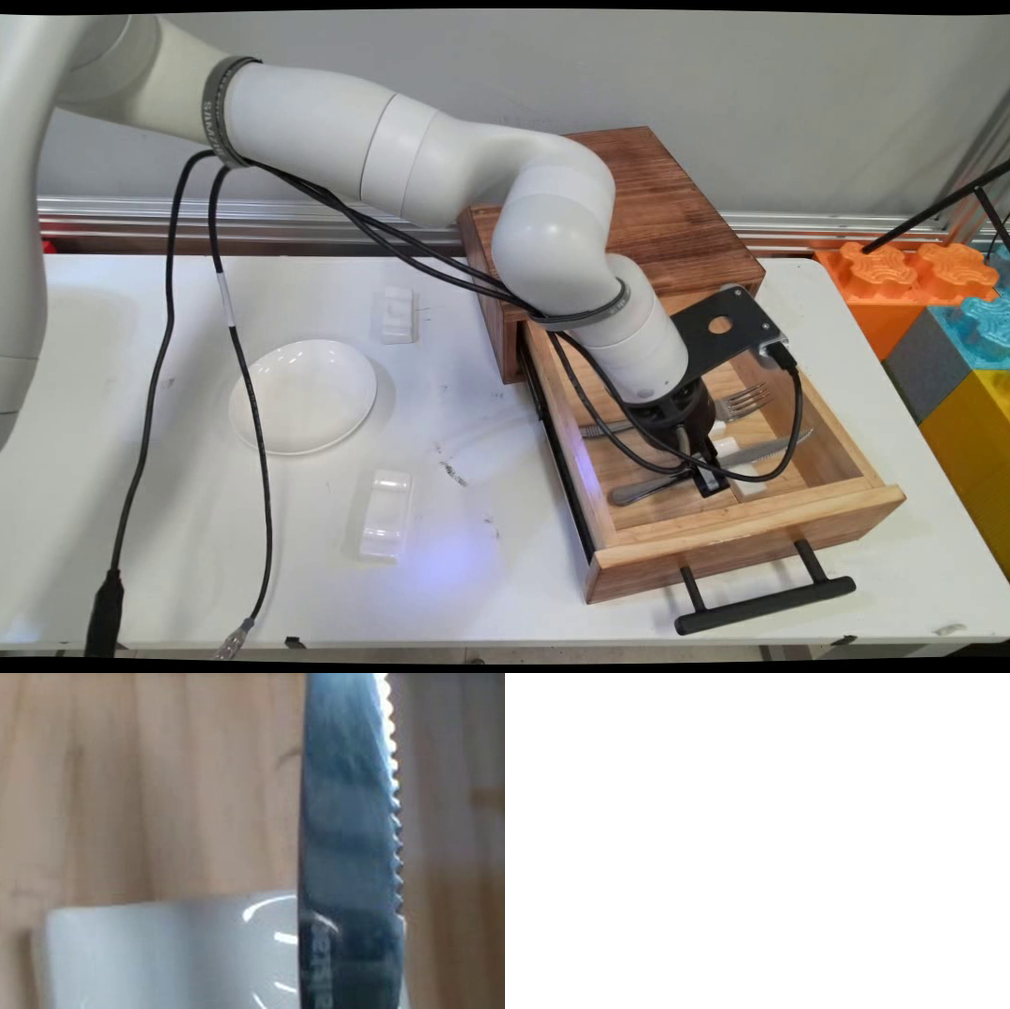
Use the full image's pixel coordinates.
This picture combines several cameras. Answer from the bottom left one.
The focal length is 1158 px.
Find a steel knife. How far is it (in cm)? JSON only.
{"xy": [354, 923], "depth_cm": 16.7}
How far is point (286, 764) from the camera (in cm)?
26.6
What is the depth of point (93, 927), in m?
0.234
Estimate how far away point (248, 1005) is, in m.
0.233
